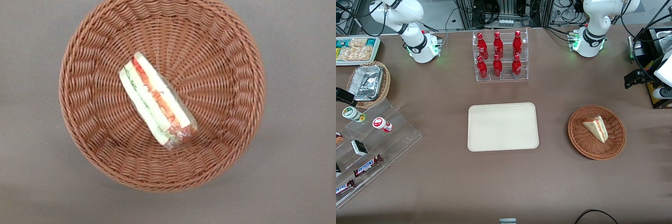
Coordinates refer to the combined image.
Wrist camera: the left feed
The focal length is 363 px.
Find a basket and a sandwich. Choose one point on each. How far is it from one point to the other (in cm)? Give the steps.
Basket: pixel (103, 46), depth ≈ 53.4 cm
Sandwich: pixel (157, 100), depth ≈ 47.7 cm
Difference across the image ≈ 12.1 cm
Depth difference = 53.4 − 47.7 = 5.7 cm
Total distance = √(difference across the image² + depth difference²) = √(12.1² + 5.7²) = 13.4 cm
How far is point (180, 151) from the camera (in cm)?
58.0
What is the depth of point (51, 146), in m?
0.59
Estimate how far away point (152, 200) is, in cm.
62.0
